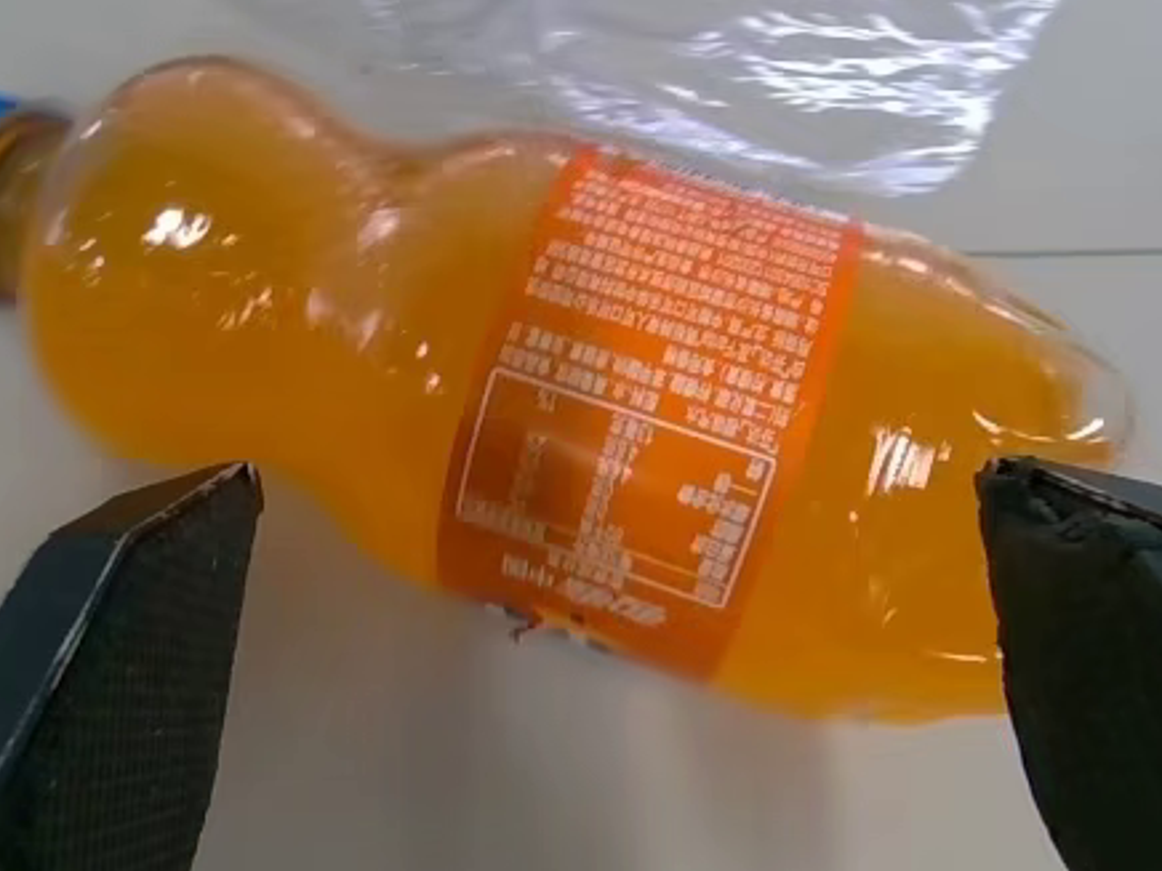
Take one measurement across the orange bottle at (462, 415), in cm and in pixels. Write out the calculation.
Actual size ≈ 5.6 cm
Endpoints: (406, 573), (563, 137)
Size in the image = sqrt((563 - 406)^2 + (573 - 137)^2) = 463 px
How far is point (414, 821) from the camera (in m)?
0.12
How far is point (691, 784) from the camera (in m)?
0.12
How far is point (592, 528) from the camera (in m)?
0.11
